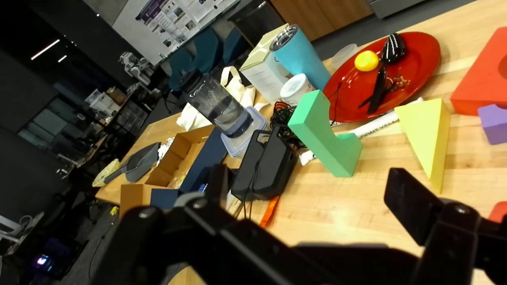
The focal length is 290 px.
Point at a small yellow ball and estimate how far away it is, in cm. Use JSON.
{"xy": [366, 60], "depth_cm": 66.4}
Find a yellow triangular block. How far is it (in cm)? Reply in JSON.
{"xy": [427, 134], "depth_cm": 42.5}
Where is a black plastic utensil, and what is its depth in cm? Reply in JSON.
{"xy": [378, 85], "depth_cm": 58.9}
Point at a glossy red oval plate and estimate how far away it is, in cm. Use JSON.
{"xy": [424, 59], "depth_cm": 56.4}
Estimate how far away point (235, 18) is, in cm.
392.3
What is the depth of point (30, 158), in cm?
497.8
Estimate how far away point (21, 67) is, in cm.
530.9
